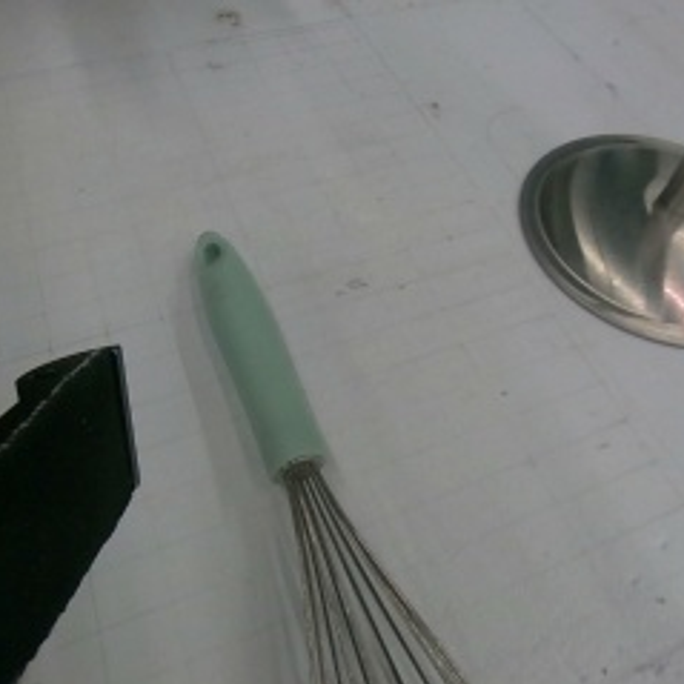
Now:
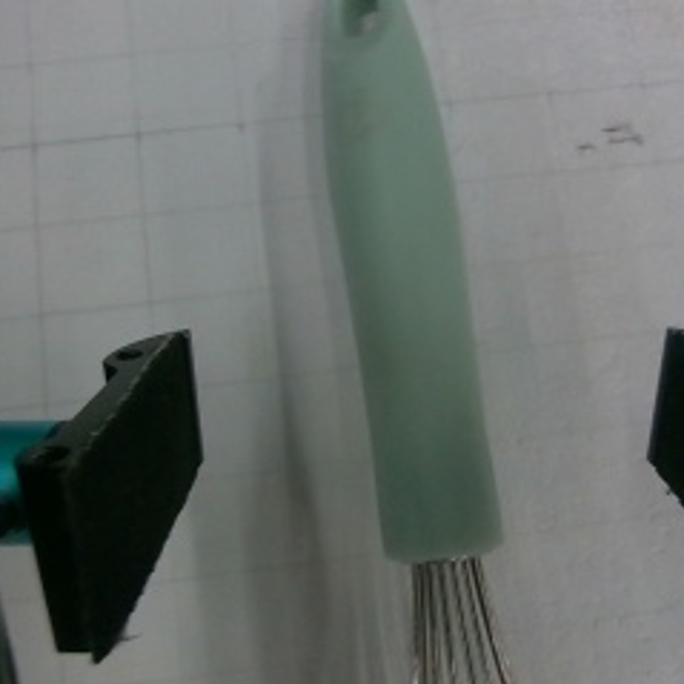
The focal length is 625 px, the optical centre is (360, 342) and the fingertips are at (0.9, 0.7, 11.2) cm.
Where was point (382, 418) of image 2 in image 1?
[254, 413]
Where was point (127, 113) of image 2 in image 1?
[100, 324]
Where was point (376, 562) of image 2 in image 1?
[271, 507]
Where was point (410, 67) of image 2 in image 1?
[240, 270]
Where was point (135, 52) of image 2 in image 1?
[100, 296]
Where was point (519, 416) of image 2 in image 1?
[337, 419]
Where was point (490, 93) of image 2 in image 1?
[287, 280]
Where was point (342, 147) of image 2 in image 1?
[213, 307]
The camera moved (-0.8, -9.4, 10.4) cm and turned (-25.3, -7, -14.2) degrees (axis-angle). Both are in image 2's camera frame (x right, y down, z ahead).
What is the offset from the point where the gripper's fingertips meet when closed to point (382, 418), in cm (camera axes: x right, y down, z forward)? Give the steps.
Match in image 1: (254, 413)
Lens distortion: small
Without the rotation = (254, 413) rotated by (25.3, 7, 14.2) degrees = (349, 112)
Parallax in y = 112 - 418 = -306 px
Pixels from centre = 112 - 342 = -230 px
Depth = (focal length * move down - pixels from centre * move ahead) / parallax = (625 * (-9.4) - (-230) * 10.4) / (-306) = (-5875 - (-2392)) / (-306) = -3483 / (-306) = 11.4 cm
Right of the camera = (x - centre x) * depth / focal length = (382 - 360) * 11.4 / 625 = 0.4 cm
Down from the camera = (y - centre y) * depth / focal length = (418 - 342) * 11.4 / 625 = 1.4 cm
From the fingertips = (right, down, depth) - fingertips = (0.4, 1.4, 11.4) - (0.9, 0.7, 11.2) = (-0.5, 0.7, 0.2) cm
Would the fingertips close on that exact spot? yes
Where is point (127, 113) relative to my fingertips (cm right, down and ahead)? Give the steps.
Match in image 1: (100, 324)
Lens distortion: small
Without the rotation = (100, 324) rotated by (25.3, 7, 14.2) degrees = (206, -30)
Parallax in y = -30 - 113 = -143 px
Pixels from centre = -30 - 342 = -372 px
Depth = (focal length * move down - pixels from centre * move ahead) / parallax = (625 * (-9.4) - (-372) * 10.4) / (-143) = (-5875 - (-3868.8)) / (-143) = -2006.2 / (-143) = 14.0 cm
Right of the camera = (x - centre x) * depth / focal length = (127 - 360) * 14.0 / 625 = -5.2 cm
Down from the camera = (y - centre y) * depth / focal length = (113 - 342) * 14.0 / 625 = -5.1 cm
From the fingertips = (right, down, depth) - fingertips = (-5.2, -5.1, 14.0) - (0.9, 0.7, 11.2) = (-6.1, -5.8, 2.8) cm
Would the fingertips close on that exact spot? no
